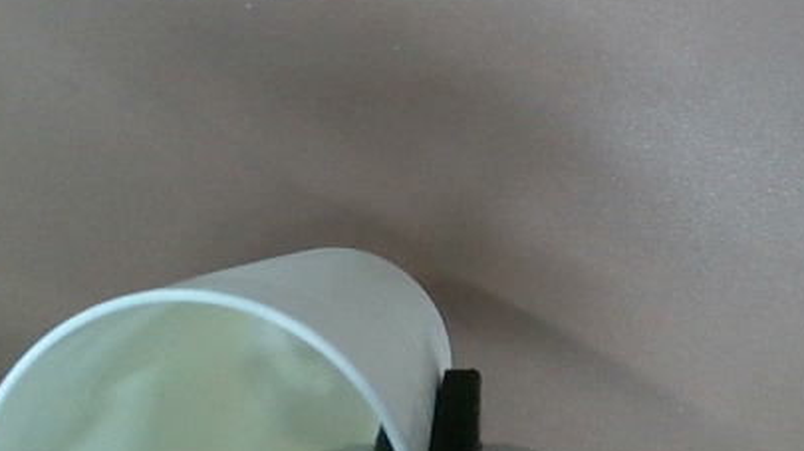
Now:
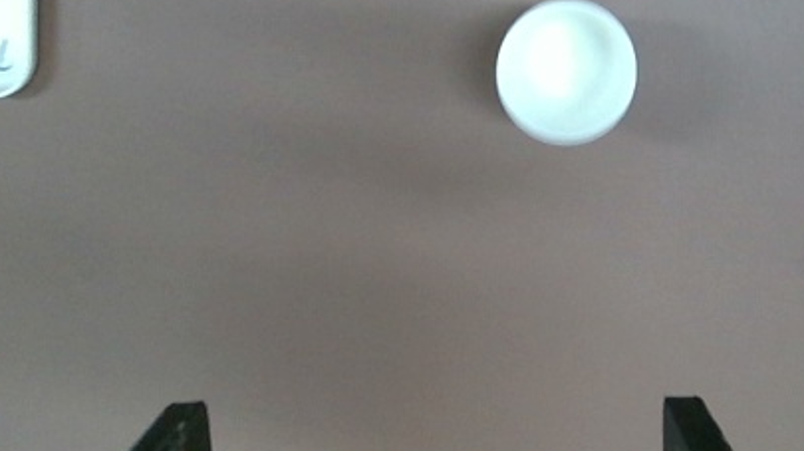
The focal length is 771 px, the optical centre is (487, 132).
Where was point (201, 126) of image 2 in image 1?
out of view
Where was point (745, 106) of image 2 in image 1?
out of view
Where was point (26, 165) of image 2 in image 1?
out of view
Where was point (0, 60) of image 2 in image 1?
out of view
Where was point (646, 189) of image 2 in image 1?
out of view
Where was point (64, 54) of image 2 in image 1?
out of view
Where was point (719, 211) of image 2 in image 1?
out of view
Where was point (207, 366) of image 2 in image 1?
out of view
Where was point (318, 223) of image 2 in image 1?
out of view
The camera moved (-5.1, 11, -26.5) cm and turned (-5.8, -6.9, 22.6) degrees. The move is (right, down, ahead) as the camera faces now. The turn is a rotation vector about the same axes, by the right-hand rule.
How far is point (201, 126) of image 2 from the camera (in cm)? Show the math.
Match in image 1: out of view, so can't triangulate
Depth by eye ≈ 54.1 cm
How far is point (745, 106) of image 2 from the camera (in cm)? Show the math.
Match in image 1: out of view, so can't triangulate
Depth by eye ≈ 48.9 cm
